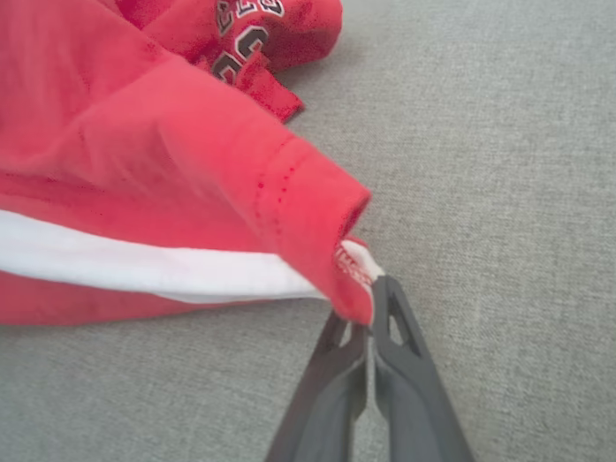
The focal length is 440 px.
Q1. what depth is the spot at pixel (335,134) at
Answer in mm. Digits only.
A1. 200

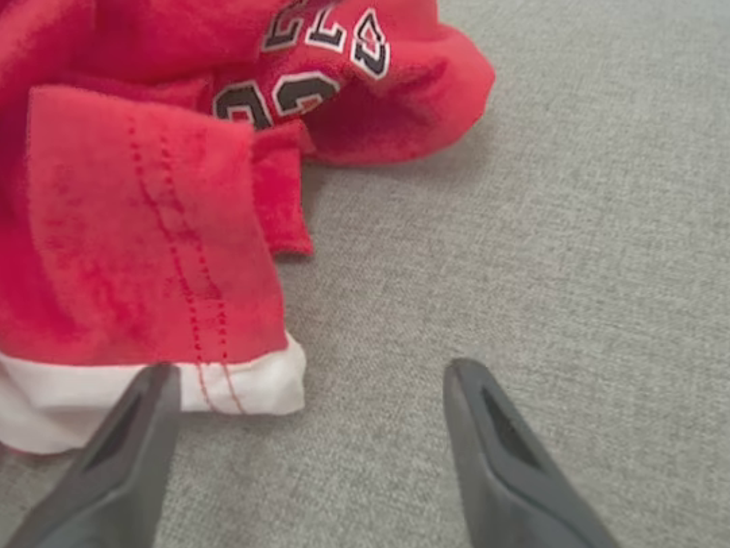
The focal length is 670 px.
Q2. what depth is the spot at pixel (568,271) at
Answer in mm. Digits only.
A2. 158

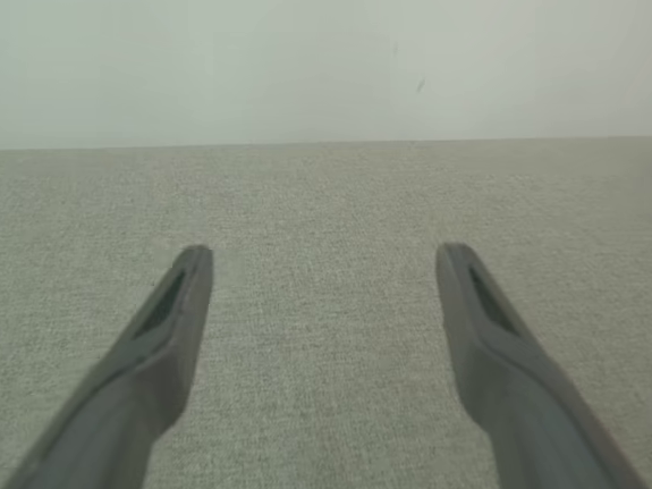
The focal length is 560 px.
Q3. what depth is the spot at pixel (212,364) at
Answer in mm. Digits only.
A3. 208

